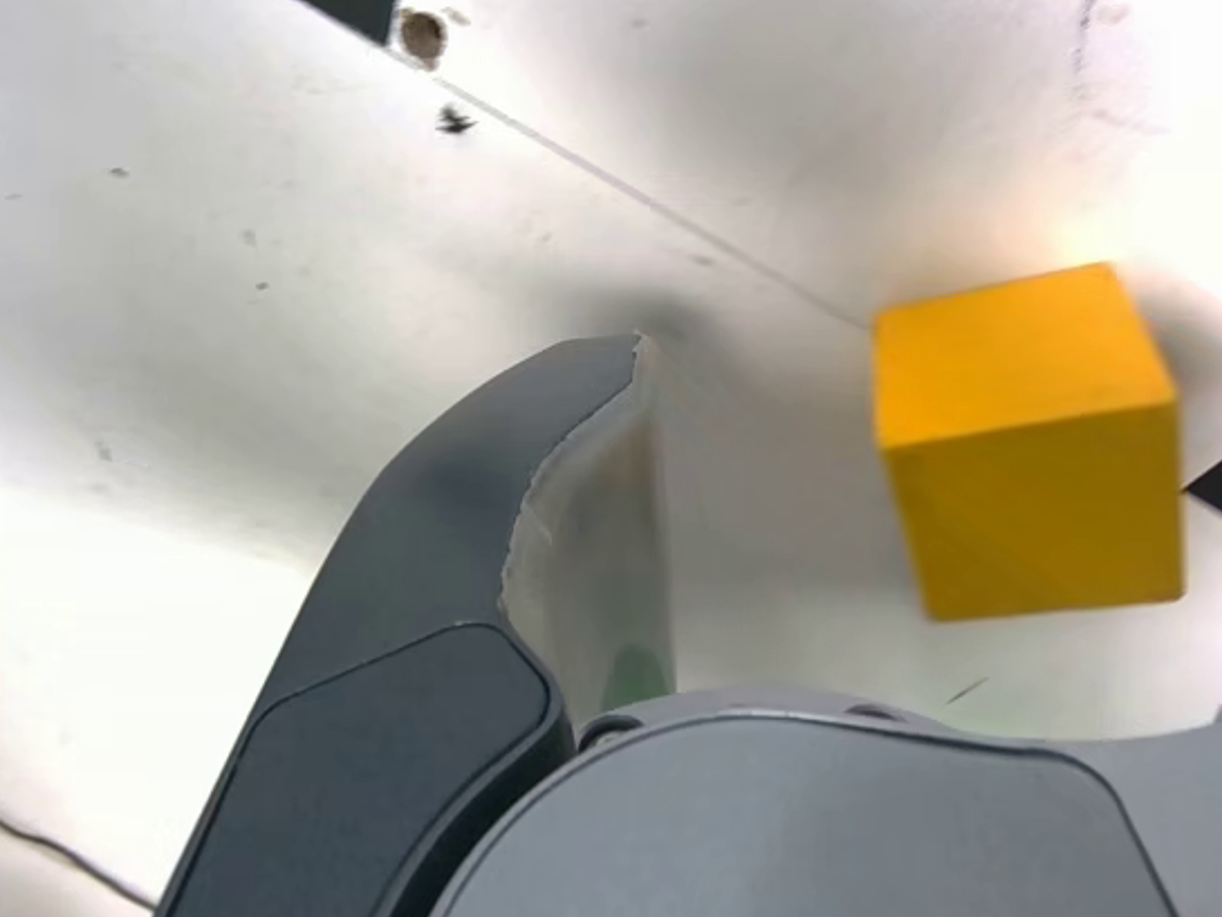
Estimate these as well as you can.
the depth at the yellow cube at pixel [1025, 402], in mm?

124 mm

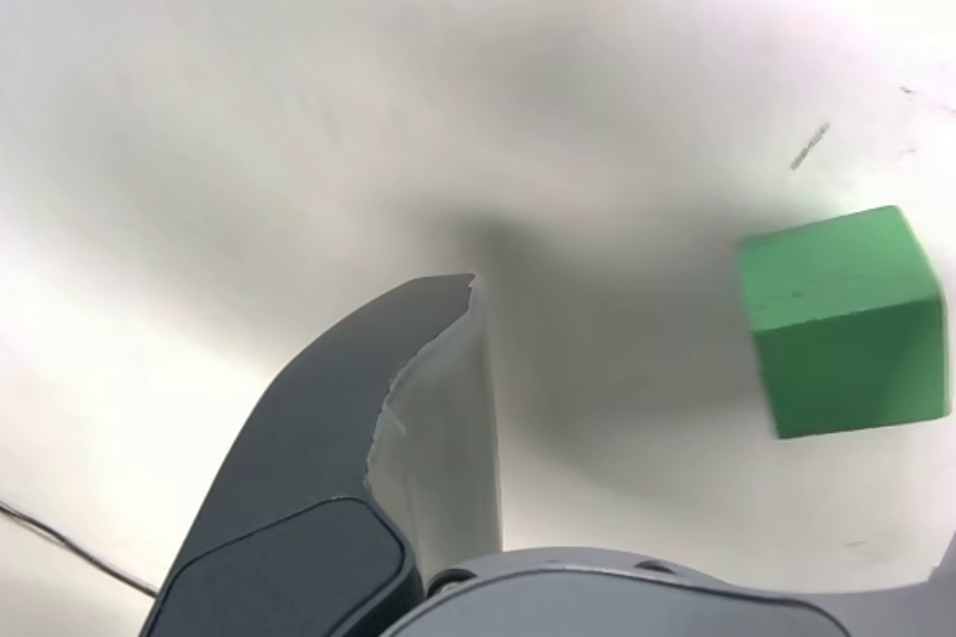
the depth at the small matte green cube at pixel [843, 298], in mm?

149 mm

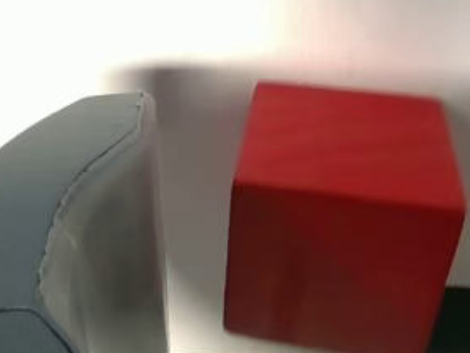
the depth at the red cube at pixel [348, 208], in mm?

111 mm

